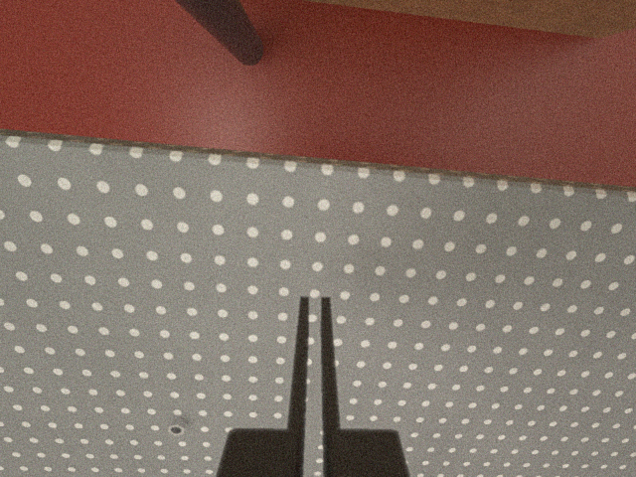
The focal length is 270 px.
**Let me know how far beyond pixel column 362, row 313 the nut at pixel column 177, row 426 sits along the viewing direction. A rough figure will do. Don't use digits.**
Two centimetres.

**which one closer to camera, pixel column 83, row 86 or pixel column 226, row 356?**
Pixel column 226, row 356.

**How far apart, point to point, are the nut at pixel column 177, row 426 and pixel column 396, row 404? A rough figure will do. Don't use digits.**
Fourteen centimetres.

